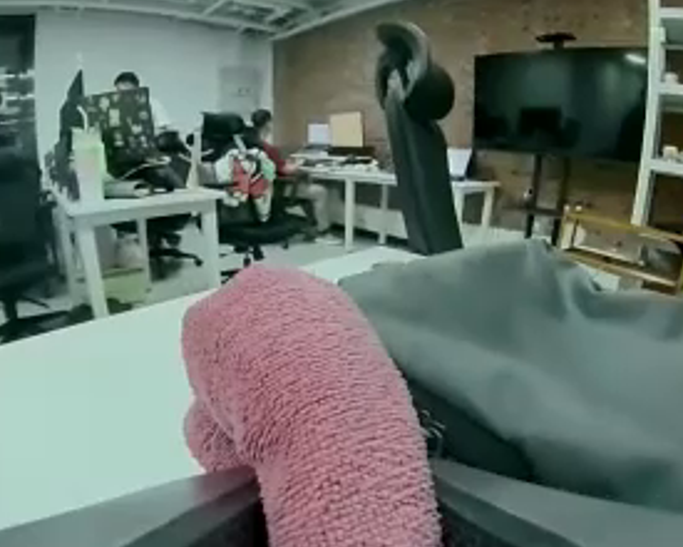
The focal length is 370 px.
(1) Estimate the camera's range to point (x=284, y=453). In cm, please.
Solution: About 7.3cm from the camera.
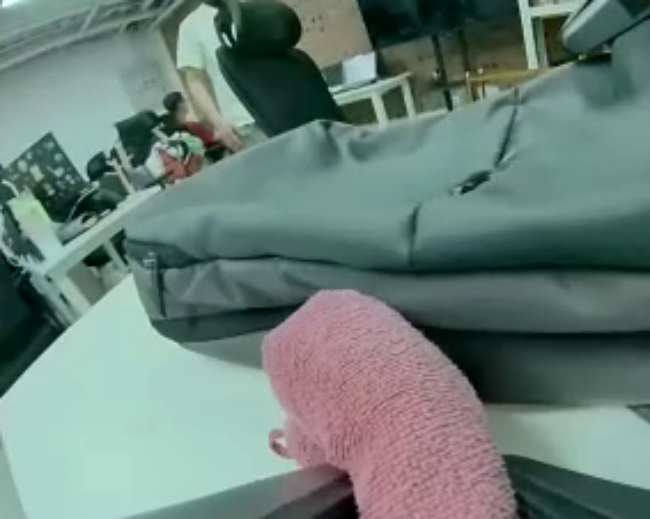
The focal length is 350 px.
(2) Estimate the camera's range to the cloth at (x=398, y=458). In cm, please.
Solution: About 6.9cm from the camera.
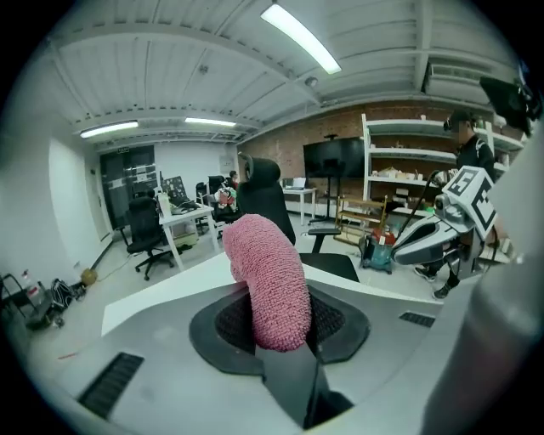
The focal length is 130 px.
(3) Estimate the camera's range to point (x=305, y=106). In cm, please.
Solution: About 246.7cm from the camera.
